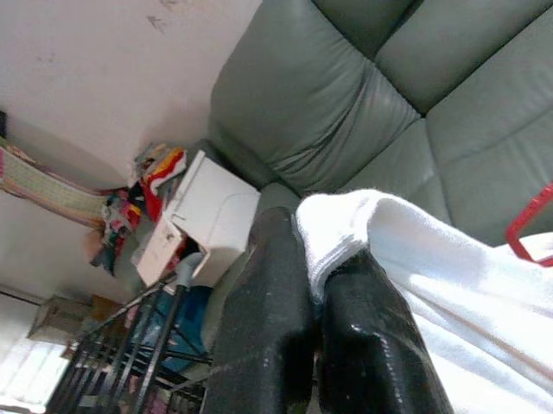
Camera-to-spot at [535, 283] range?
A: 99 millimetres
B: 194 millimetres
A
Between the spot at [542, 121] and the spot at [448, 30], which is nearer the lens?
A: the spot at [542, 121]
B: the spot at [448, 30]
A
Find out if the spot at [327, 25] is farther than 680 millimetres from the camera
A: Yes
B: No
A
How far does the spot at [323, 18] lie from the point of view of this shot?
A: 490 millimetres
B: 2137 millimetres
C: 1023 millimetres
C
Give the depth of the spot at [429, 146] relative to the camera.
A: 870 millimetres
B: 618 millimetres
A
